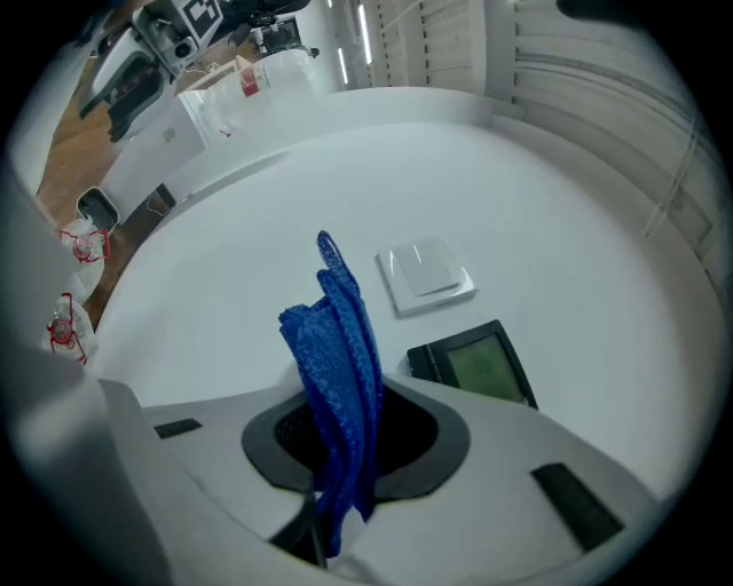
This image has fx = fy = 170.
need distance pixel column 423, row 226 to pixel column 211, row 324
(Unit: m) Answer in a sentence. The segment joining pixel column 423, row 226 and pixel column 211, row 324 has a length of 0.303 m.
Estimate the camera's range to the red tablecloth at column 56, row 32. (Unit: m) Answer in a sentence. I don't see the red tablecloth anywhere in the frame.
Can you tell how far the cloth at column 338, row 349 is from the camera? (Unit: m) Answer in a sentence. From the look of it, the cloth at column 338, row 349 is 0.074 m from the camera.
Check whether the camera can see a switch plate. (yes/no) yes
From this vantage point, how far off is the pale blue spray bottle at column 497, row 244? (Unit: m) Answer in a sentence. No pale blue spray bottle in view, so I can't say.
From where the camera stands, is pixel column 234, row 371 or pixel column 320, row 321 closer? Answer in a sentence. Looking at pixel column 234, row 371 and pixel column 320, row 321, what sits nearer the lens is pixel column 320, row 321.
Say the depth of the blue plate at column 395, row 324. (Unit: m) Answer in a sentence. I can't tell, because I don't see any blue plate.
